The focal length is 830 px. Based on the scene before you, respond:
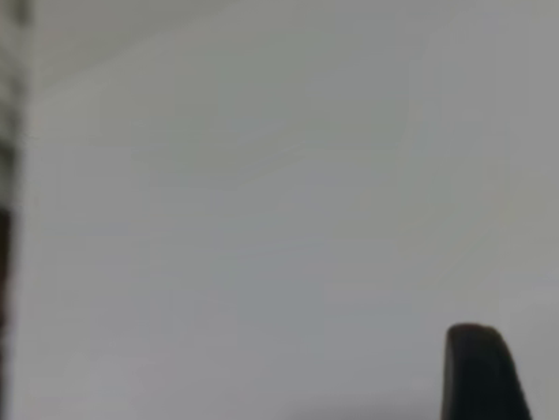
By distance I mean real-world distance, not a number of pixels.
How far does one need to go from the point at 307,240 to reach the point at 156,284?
12.7cm

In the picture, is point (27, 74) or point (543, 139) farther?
point (27, 74)

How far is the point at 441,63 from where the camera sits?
679 mm

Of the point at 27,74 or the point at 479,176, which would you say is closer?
the point at 479,176

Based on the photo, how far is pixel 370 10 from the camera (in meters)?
0.70

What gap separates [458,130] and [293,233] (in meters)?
0.16

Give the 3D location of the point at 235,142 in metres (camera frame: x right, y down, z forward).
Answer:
(-0.037, -0.057, 0.699)

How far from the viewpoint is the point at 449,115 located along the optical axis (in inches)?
26.21

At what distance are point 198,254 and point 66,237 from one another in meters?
0.12

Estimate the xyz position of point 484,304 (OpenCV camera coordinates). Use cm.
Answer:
(15.4, 7.1, 62.2)

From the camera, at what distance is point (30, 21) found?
788mm

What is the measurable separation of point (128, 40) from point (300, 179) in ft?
0.68

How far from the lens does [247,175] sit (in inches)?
27.14

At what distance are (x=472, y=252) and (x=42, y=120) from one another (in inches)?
15.20

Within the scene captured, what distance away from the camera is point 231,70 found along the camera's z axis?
0.72 m

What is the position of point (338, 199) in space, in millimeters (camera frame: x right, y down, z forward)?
(47, -8, 667)

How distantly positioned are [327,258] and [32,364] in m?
0.25

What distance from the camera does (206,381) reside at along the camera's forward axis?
65.1 centimetres

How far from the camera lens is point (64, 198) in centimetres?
71.9

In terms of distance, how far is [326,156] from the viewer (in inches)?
26.73
